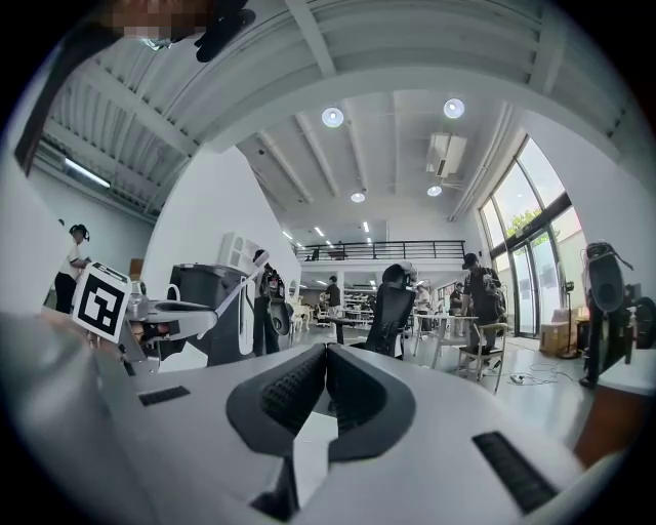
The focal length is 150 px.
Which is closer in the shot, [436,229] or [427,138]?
[427,138]

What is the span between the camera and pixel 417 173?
495.3cm

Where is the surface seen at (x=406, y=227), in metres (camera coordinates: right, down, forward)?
(3.383, -1.708, 6.133)

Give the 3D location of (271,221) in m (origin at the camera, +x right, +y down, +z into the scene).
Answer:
(-1.390, -1.086, 3.544)

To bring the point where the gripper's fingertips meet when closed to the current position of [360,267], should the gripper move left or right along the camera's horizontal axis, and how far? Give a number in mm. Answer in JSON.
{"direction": "right", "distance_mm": 1313}

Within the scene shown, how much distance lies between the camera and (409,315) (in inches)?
46.24

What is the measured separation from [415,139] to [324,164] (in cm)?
333.3

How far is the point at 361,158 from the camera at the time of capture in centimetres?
482.6

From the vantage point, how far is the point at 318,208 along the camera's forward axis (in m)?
7.279

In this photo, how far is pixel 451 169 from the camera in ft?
12.308

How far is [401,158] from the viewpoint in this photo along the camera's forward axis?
14.917ft

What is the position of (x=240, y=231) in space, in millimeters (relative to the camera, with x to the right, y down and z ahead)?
(-1621, -653, 2582)

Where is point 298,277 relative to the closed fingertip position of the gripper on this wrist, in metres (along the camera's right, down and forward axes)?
(-0.958, 0.303, 4.875)

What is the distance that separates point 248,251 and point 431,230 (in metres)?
6.756

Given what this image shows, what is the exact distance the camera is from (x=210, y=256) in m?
2.041

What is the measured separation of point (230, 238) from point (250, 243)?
0.455 meters

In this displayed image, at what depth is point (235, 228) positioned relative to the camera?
2454 mm

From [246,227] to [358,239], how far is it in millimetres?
5552

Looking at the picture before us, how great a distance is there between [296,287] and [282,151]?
4.946m

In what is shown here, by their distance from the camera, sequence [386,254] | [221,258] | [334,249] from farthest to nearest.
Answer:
[334,249] > [386,254] > [221,258]

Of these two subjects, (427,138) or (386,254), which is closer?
(427,138)

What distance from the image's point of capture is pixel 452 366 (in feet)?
5.364

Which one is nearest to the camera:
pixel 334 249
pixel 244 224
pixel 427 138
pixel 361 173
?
pixel 244 224

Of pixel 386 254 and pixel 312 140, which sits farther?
pixel 386 254

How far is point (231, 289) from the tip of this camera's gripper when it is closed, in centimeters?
137.0

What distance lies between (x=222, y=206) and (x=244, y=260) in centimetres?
100.5

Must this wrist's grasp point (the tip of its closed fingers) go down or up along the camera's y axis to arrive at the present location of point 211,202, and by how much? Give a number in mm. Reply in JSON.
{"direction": "up", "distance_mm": 903}
